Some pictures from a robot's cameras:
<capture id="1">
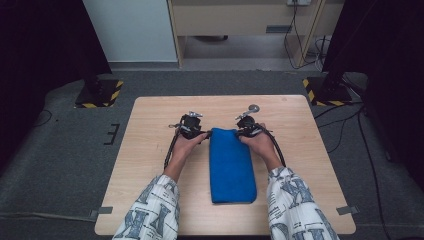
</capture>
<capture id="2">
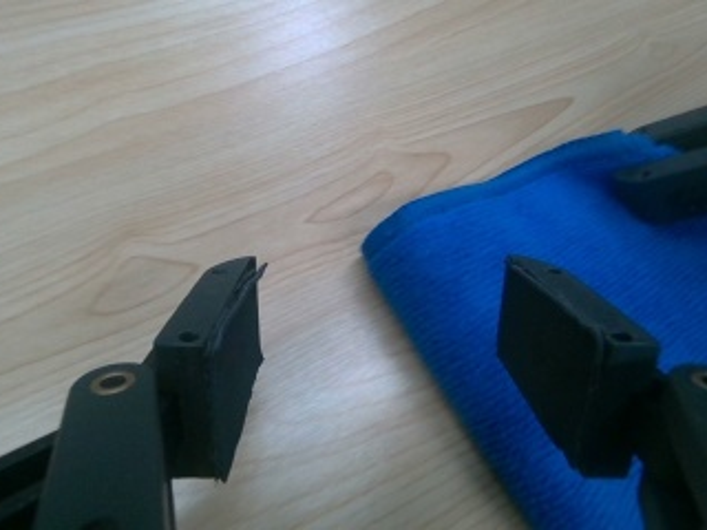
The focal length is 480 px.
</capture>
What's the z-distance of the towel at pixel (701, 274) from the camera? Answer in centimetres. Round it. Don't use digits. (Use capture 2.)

Seventeen centimetres

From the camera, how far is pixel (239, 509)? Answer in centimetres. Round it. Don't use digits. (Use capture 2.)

Eleven centimetres

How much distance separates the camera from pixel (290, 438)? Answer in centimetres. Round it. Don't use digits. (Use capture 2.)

Twelve centimetres

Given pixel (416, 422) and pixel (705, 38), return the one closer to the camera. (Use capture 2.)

Pixel (416, 422)

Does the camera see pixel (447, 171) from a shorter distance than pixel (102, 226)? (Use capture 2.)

Nope

